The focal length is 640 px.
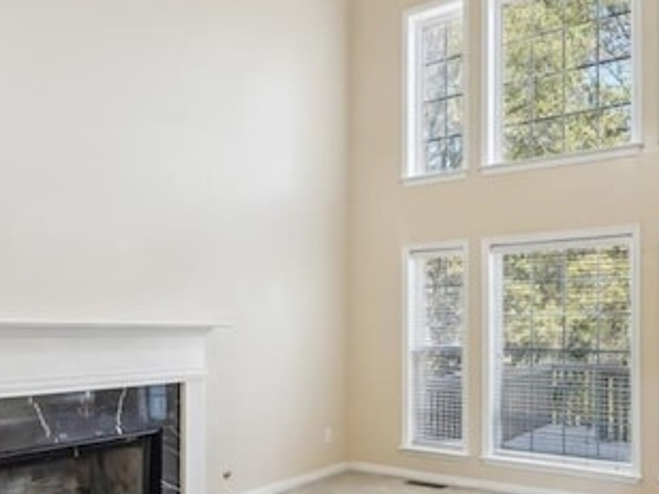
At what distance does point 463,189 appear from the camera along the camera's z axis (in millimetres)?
5450

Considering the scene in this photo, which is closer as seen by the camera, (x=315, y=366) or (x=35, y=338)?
(x=35, y=338)

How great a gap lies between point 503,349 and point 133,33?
3510mm

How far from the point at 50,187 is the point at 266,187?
66.7 inches

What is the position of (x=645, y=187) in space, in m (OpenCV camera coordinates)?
(2.31, -0.45, 4.44)

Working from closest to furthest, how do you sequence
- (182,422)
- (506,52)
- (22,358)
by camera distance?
(22,358) < (182,422) < (506,52)

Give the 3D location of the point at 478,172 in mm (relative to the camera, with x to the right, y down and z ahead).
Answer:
(1274, -624, 5377)

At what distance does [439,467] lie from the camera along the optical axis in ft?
17.4

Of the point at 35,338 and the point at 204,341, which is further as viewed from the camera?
the point at 204,341

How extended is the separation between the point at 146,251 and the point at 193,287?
1.41ft

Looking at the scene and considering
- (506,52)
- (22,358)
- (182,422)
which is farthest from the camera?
(506,52)

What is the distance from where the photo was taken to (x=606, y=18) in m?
4.94

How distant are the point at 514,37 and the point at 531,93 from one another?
1.72 ft

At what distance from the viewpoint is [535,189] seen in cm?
502

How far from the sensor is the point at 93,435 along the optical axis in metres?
4.17

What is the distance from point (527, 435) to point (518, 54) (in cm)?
319

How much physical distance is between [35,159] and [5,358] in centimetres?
114

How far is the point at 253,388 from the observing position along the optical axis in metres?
5.17

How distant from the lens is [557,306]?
486 centimetres

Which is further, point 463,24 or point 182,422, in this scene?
point 463,24

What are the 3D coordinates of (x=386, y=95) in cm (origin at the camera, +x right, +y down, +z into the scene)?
(56, -137, 607)

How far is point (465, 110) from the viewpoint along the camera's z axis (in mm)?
5552

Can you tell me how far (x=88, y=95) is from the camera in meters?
4.38
